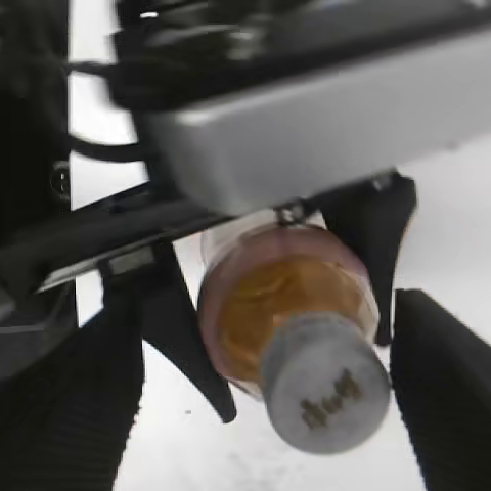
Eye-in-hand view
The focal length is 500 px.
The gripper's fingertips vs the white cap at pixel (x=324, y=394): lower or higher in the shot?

Higher

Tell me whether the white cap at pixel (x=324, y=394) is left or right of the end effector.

Right

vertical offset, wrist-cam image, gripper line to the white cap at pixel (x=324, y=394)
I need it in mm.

Down by 4 millimetres

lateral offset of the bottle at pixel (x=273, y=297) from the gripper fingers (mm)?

Right by 1 millimetre

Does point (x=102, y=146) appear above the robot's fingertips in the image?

Yes

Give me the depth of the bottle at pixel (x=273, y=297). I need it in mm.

141 millimetres

